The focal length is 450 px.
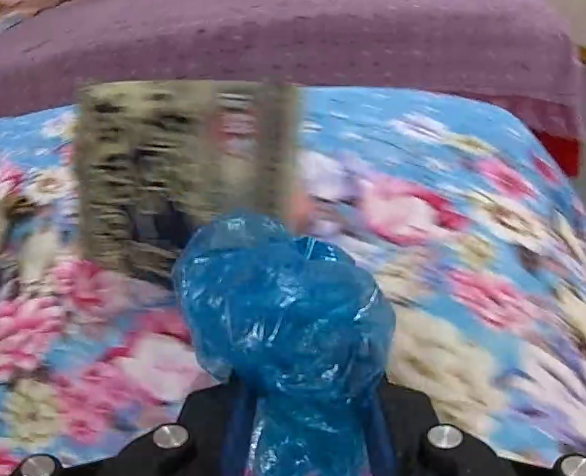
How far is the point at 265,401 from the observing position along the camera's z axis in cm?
10.2

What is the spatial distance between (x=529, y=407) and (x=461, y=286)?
6.3 cm

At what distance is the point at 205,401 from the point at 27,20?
1.901m

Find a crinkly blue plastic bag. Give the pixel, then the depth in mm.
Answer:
(288, 320), 99 mm

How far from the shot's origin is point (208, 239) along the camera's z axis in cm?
12.9

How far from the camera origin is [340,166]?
0.860ft

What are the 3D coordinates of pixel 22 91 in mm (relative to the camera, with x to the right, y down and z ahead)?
(-669, -359, 912)

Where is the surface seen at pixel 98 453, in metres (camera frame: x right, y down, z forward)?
(-0.074, 0.082, 0.144)

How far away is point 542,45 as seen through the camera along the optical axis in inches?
28.80

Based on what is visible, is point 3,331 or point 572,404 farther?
point 3,331

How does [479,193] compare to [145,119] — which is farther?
[479,193]

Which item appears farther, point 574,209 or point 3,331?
point 574,209

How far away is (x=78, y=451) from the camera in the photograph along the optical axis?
0.144 m

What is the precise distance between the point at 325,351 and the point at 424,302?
0.094 meters

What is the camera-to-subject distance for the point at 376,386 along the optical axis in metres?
0.097

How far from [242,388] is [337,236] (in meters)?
0.132

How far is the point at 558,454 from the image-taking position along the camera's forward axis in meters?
0.120

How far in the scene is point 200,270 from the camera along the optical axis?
0.120 metres
